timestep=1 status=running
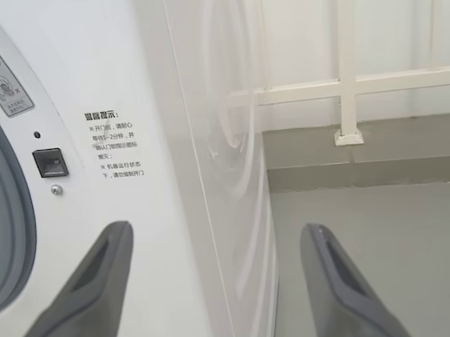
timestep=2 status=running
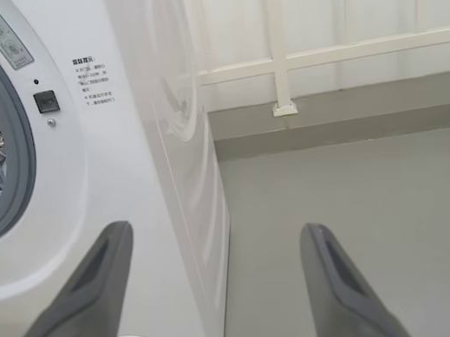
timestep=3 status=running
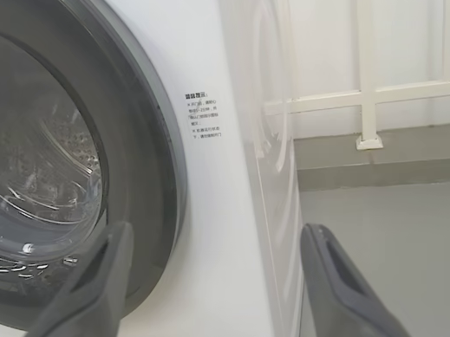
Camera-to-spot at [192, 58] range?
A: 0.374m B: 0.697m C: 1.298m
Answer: A
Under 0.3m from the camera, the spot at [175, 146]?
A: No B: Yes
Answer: A
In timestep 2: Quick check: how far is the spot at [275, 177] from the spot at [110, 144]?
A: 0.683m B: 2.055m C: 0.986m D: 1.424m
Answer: A
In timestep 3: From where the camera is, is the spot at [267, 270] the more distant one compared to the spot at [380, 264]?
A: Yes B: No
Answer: B
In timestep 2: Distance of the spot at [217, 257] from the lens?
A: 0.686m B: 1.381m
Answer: A
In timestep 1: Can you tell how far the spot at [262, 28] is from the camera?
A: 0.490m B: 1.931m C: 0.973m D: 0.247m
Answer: C
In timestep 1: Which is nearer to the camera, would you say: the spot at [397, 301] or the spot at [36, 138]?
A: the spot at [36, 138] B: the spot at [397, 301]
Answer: A
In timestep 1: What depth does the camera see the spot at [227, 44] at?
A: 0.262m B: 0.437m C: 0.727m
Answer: B
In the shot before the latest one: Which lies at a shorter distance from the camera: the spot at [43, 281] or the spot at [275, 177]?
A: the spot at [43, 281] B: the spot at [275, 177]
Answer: A
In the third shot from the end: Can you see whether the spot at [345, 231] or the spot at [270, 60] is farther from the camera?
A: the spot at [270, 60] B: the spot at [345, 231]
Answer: A
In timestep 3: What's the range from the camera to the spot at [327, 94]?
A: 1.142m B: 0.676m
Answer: A
